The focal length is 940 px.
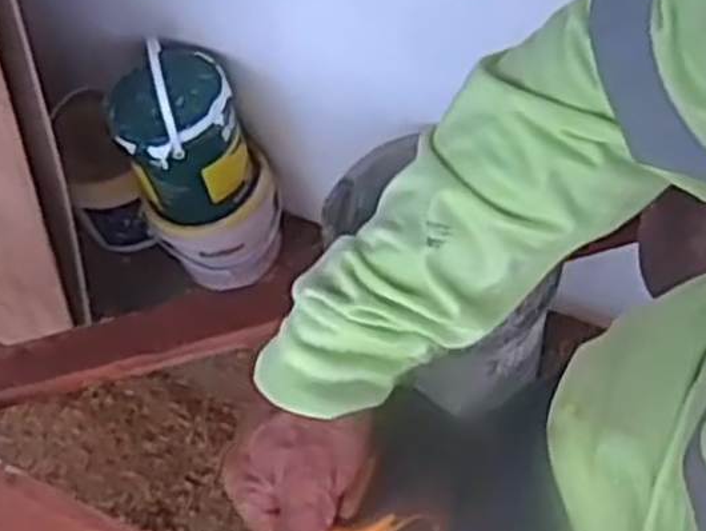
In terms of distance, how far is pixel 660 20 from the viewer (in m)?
0.326

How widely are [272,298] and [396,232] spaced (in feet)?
2.050

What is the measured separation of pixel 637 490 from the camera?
54.8cm

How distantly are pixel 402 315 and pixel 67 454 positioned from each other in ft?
3.965

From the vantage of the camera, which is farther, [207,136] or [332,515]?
[207,136]

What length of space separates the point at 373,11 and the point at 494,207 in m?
0.997

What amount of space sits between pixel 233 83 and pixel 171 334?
1.941 ft

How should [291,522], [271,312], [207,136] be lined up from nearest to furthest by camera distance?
1. [291,522]
2. [271,312]
3. [207,136]

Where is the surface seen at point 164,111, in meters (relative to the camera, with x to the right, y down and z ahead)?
(-0.260, -0.218, 1.334)

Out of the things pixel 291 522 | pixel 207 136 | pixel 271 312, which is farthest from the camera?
pixel 207 136

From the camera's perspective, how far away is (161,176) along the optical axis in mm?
1415

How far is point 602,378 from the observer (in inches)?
22.73

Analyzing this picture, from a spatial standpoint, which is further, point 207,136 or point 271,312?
point 207,136

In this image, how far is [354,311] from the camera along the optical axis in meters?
0.430

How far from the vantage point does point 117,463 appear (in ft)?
4.960

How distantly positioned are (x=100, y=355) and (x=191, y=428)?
0.548m

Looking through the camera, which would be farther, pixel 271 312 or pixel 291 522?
pixel 271 312

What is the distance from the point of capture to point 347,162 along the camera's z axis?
1591mm

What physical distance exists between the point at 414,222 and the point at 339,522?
5.55 inches

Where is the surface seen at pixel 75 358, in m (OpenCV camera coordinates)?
(-0.272, 0.087, 0.995)

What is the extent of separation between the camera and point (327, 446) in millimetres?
443

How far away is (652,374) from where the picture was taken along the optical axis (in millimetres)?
553

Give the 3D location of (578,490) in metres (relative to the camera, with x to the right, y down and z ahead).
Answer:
(0.138, 0.134, 0.579)
